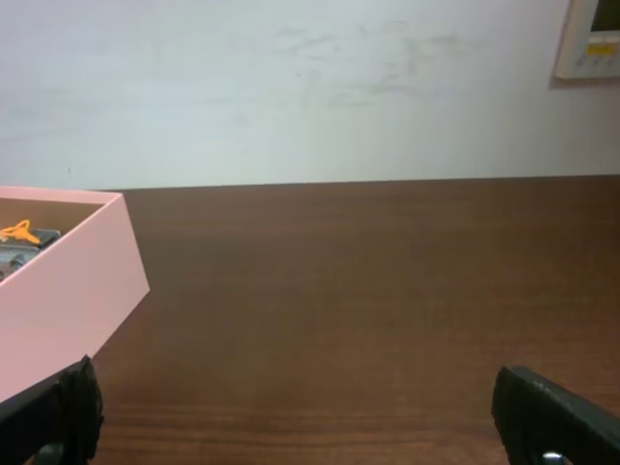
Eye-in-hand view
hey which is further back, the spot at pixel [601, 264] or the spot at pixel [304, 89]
the spot at pixel [304, 89]
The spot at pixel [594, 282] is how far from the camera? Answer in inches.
15.7 inches
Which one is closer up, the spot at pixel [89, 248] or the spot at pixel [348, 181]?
the spot at pixel [89, 248]
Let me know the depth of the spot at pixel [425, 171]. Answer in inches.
24.1 inches
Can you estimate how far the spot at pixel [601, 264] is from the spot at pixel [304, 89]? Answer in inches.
15.5 inches
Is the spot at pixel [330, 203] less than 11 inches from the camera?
no
